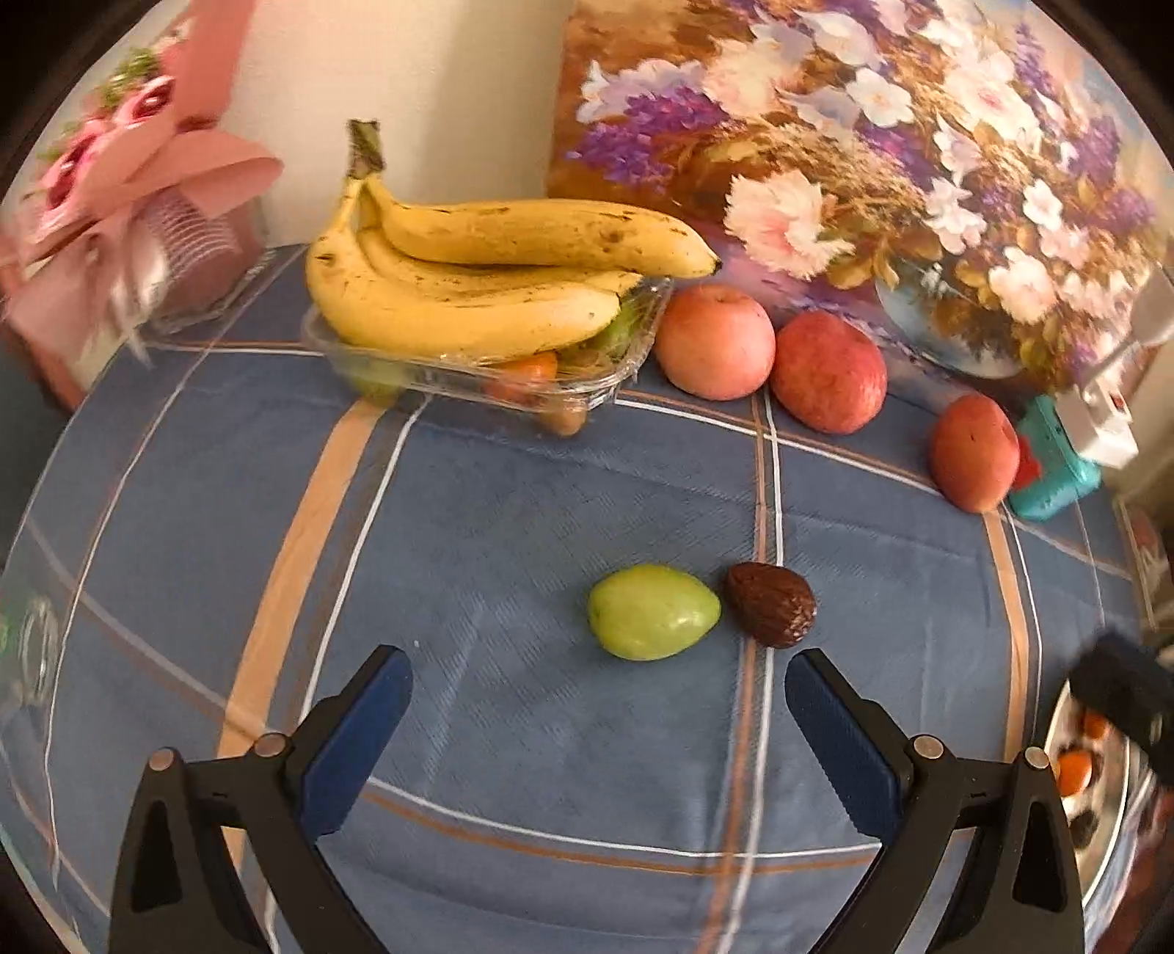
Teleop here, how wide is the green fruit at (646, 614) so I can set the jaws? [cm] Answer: 4.7 centimeters
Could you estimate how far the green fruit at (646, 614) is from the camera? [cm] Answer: 16.3 centimeters
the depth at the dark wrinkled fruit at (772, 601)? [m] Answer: 0.178 meters
